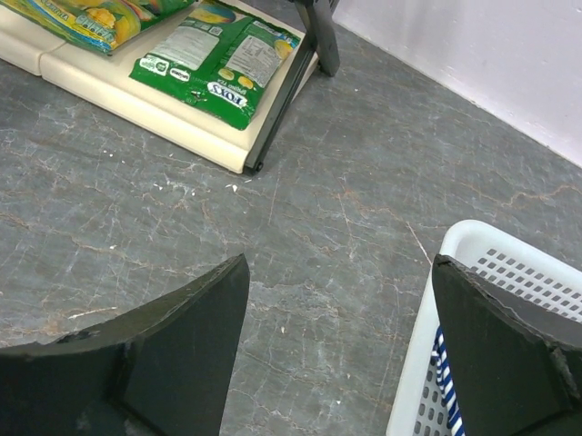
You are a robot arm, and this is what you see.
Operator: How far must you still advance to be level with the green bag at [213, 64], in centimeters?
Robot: 32.6 cm
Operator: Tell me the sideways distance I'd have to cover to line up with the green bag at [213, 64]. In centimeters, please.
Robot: left: 14.3 cm
